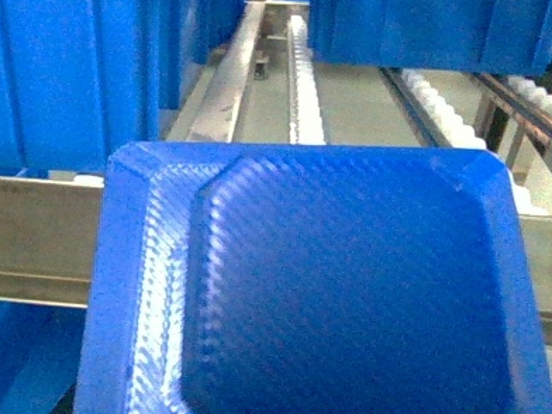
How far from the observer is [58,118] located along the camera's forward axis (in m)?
0.393

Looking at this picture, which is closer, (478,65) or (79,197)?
(79,197)

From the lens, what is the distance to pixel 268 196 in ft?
0.230

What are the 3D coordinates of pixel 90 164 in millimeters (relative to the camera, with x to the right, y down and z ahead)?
(-136, -31, 408)

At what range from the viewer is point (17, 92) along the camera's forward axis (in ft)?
1.258

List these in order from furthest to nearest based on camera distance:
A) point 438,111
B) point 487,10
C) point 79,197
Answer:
point 487,10
point 438,111
point 79,197

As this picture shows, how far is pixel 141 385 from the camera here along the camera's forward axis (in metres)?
0.063

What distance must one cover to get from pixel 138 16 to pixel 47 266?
179 millimetres

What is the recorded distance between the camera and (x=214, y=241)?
6.8 cm

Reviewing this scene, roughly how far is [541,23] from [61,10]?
0.647 m

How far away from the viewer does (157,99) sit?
0.414 m

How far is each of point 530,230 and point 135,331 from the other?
1.119 ft

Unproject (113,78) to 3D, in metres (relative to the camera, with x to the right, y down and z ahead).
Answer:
(-0.111, -0.088, 0.381)

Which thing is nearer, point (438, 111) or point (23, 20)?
point (23, 20)

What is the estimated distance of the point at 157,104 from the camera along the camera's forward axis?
415 millimetres

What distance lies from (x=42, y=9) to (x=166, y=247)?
34.5 cm

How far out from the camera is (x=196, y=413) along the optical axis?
0.202 ft

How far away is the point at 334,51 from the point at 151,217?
77.4cm

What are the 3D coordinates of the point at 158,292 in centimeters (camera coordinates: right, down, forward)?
(-1.4, 1.0, 6.7)

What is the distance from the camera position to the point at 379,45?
80.1cm

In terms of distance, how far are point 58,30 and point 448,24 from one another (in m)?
0.573

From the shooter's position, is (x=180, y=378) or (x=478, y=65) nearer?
(x=180, y=378)

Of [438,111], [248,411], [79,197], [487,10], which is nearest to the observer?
[248,411]
